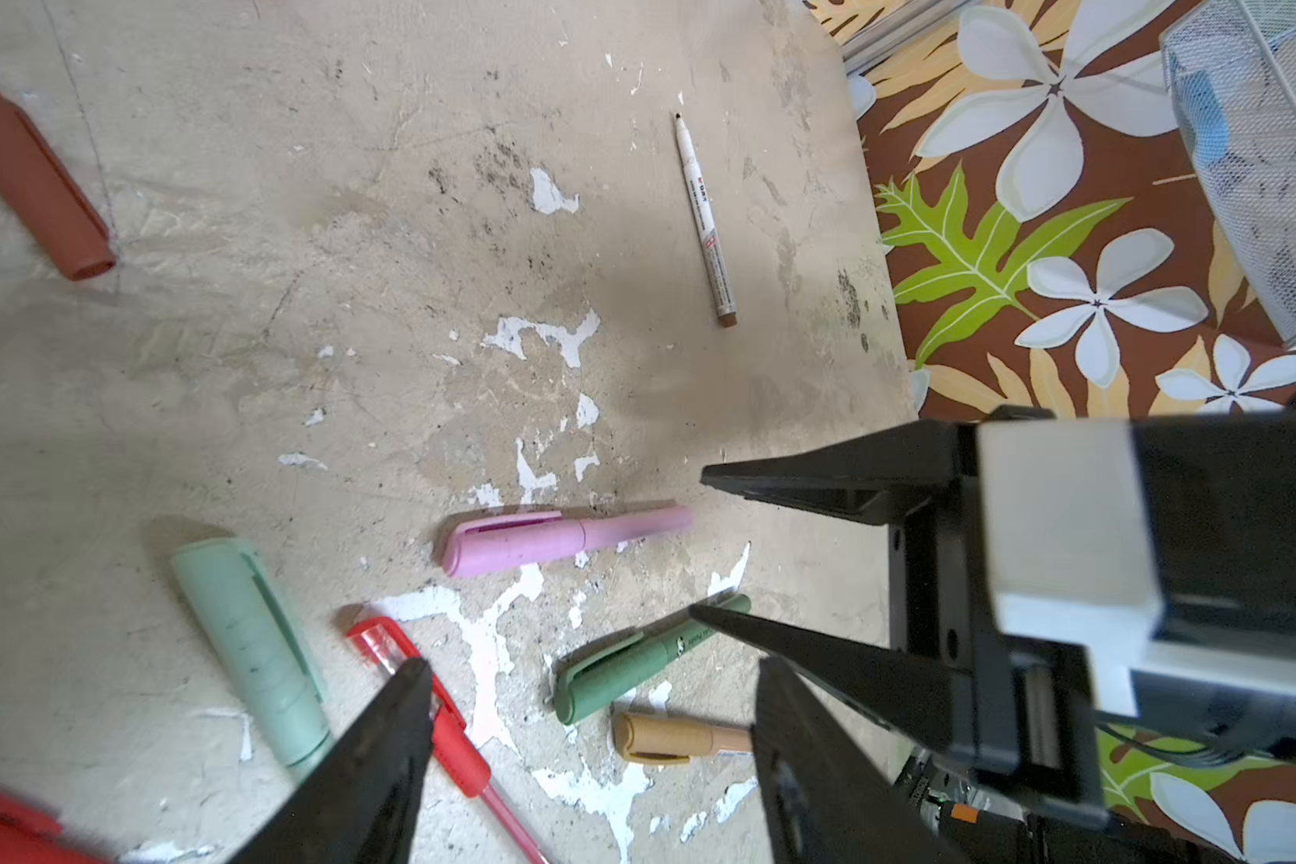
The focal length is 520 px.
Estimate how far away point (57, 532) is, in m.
0.117
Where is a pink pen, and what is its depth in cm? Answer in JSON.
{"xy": [497, 543], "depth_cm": 18.3}
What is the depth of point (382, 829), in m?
0.079
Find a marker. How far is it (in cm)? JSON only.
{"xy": [683, 135], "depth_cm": 33.3}
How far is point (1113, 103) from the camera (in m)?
0.551
